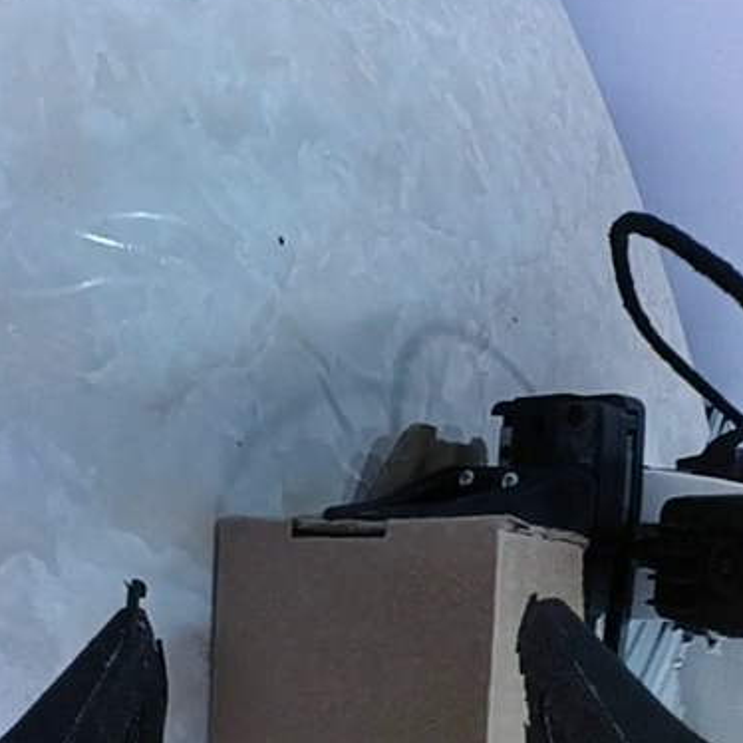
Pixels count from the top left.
tool tip to the box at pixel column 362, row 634 ... 7 cm
